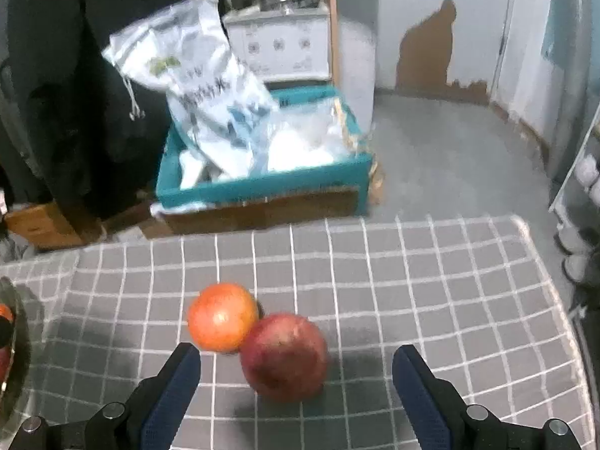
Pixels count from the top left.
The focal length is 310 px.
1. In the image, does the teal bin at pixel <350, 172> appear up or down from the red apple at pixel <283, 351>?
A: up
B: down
A
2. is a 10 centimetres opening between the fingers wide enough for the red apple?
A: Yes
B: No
A
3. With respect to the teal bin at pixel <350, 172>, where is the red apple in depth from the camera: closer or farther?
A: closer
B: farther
A
